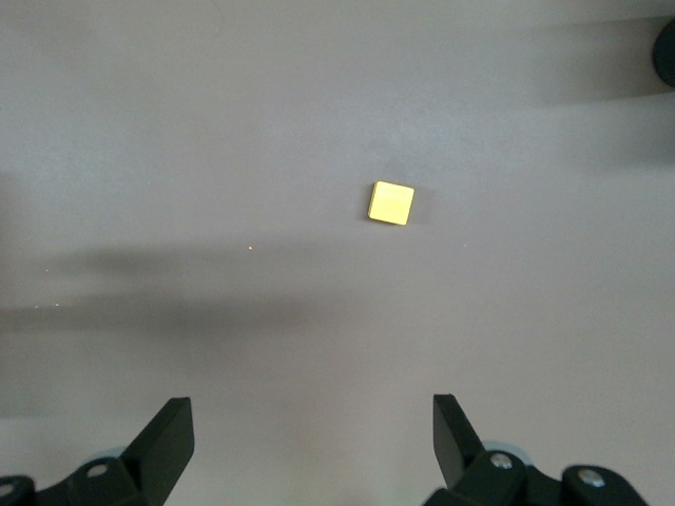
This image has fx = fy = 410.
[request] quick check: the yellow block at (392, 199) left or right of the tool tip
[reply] Right.
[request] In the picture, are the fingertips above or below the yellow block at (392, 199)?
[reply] Below.
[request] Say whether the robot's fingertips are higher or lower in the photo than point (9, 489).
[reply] Higher.
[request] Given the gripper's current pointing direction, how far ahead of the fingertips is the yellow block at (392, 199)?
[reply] 15.6 inches.
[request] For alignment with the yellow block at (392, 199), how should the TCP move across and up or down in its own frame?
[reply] Right: 3.3 inches / up: 3.5 inches.
